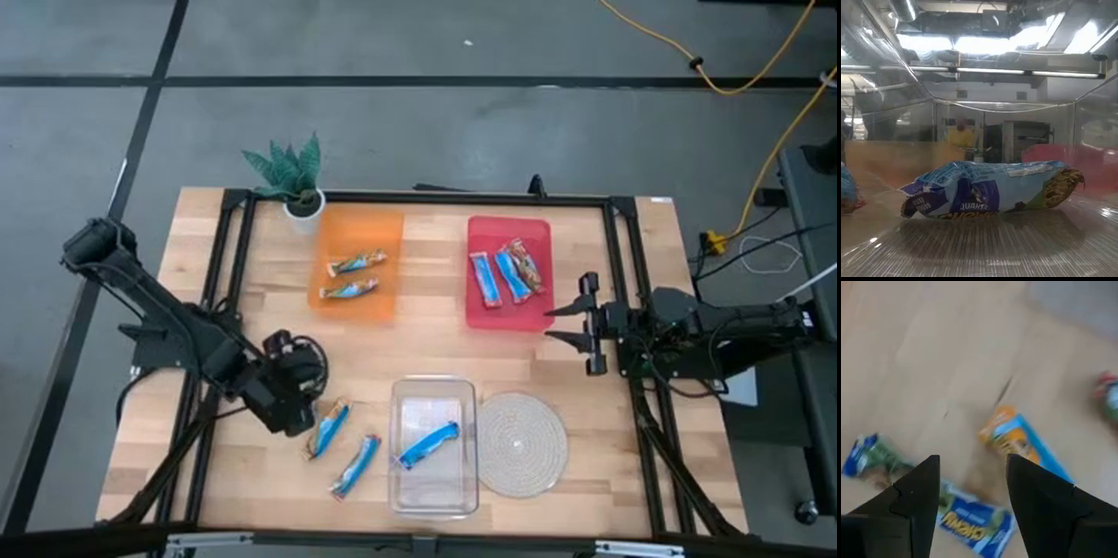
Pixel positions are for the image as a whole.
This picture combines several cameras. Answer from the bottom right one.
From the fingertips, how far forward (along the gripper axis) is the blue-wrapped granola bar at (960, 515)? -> 0.046 m
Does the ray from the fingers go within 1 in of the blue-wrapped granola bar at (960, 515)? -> No
